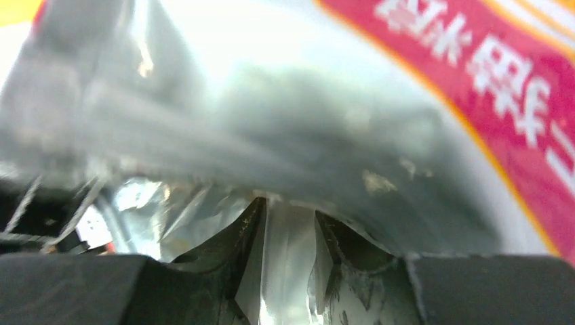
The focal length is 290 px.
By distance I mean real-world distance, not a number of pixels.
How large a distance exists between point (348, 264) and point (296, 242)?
0.202ft

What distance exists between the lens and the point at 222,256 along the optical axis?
0.244 ft

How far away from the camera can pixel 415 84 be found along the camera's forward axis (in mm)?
119

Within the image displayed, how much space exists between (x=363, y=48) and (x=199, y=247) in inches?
3.86

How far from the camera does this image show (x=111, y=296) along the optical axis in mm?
31

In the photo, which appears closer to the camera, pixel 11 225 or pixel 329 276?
pixel 329 276

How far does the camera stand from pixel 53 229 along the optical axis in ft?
0.487

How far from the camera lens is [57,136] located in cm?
12.6

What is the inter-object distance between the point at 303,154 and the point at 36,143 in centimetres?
11.7

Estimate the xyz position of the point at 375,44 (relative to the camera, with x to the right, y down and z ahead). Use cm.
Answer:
(3.5, -5.0, 12.0)

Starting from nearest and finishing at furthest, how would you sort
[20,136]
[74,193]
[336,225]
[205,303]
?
[205,303]
[336,225]
[20,136]
[74,193]

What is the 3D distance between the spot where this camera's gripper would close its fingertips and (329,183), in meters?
0.025

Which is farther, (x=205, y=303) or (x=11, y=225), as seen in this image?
(x=11, y=225)

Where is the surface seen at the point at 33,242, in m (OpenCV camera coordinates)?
(-0.129, 0.039, 0.146)

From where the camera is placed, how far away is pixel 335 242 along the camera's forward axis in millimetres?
87

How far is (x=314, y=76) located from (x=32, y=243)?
0.531ft

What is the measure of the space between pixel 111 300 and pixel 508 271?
43mm

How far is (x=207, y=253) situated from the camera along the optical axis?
0.076 meters

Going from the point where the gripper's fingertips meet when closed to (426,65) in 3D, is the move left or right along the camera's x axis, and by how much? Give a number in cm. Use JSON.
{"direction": "right", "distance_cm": 5.6}

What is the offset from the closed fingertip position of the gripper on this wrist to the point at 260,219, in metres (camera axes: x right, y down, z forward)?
(-0.011, 0.003, -0.032)

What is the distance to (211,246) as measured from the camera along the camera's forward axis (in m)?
0.083

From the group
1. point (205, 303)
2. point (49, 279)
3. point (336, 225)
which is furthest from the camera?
point (336, 225)

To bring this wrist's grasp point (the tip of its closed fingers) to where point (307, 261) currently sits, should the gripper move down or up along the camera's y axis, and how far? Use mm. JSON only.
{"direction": "down", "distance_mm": 22}

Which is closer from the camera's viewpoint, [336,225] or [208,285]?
[208,285]

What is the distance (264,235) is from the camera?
0.395ft

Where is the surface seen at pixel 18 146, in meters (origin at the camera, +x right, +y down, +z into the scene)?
(-0.116, -0.008, 0.123)

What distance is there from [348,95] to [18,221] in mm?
166
